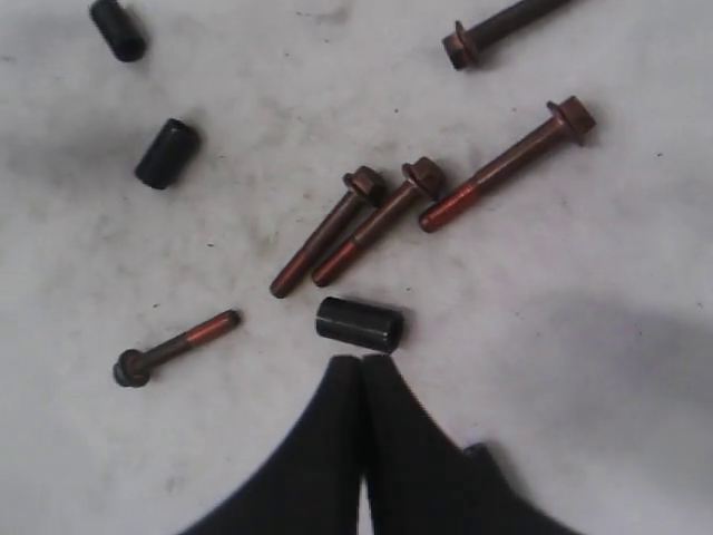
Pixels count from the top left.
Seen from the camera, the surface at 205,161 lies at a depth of 28 centimeters.
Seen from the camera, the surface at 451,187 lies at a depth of 22 centimeters.
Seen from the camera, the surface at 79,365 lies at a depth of 31 centimeters.
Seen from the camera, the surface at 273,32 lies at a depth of 27 centimeters.
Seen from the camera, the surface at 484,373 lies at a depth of 21 centimeters.
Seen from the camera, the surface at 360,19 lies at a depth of 25 centimeters.
